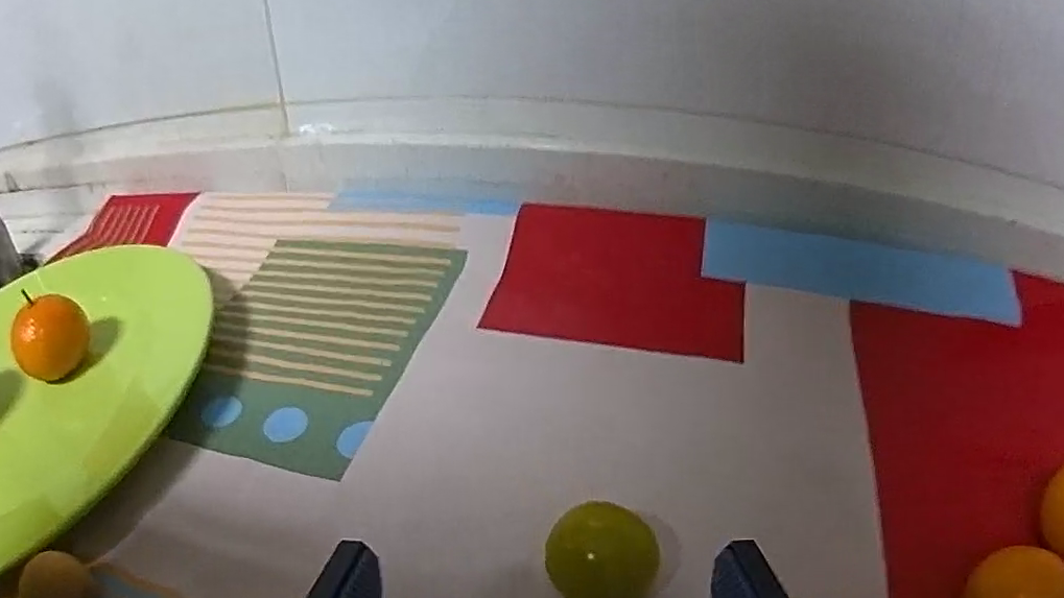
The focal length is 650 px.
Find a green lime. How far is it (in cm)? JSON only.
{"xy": [603, 551], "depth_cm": 15.4}
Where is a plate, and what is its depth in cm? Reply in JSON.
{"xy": [41, 457], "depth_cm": 19.8}
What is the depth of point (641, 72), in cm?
27.4
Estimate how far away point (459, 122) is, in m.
0.309
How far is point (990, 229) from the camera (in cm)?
25.6
